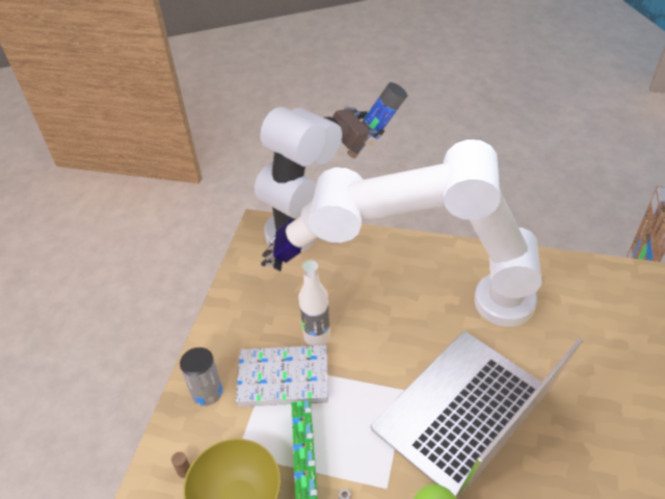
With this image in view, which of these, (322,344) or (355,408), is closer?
(355,408)

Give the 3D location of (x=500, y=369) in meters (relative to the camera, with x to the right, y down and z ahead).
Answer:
(0.347, 0.248, 1.339)

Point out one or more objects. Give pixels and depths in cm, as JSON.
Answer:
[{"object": "bottle", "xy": [381, 111], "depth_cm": 166.7}, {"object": "cylinder", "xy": [181, 464], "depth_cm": 118.5}, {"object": "book", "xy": [282, 375], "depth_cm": 134.2}]

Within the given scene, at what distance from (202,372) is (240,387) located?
11.6 cm

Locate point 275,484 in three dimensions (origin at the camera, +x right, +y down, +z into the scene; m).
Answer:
(-0.102, 0.424, 1.167)

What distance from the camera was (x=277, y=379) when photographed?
4.382 feet

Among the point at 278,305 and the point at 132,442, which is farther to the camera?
the point at 132,442

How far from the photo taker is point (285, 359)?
53.92 inches

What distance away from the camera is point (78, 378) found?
231.8cm

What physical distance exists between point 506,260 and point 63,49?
2115 millimetres

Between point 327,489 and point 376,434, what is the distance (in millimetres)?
141

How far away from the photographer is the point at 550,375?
111.1 cm

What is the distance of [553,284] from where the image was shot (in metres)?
1.51

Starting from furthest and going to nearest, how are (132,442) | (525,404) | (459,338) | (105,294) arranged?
(105,294) → (132,442) → (459,338) → (525,404)

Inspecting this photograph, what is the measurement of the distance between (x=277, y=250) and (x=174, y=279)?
1355mm

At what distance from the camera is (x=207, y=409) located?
1321 millimetres

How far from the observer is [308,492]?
114.9cm

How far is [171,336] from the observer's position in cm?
242.9
